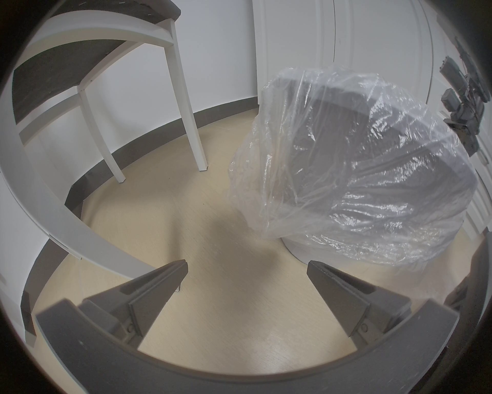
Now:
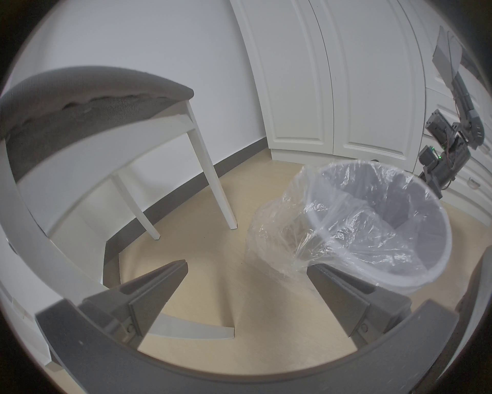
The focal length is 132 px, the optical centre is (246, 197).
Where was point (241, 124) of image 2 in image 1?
[233, 76]
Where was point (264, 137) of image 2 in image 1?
[255, 96]
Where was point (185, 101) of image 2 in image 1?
[170, 20]
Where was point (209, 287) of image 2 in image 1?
[162, 228]
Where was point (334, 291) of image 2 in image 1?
on the gripper
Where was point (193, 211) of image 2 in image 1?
[164, 155]
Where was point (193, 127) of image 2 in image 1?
[172, 42]
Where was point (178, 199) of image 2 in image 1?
[151, 144]
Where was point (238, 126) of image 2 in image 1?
[229, 78]
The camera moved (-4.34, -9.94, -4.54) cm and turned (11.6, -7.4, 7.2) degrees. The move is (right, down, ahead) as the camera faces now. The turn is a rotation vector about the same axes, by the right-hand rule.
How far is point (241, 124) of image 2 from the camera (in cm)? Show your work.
In image 1: (233, 76)
Lens distortion: too large to triangulate
Depth ≈ 85.1 cm
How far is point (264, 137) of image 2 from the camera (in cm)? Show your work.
In image 1: (255, 96)
Lens distortion: too large to triangulate
Depth ≈ 105.0 cm
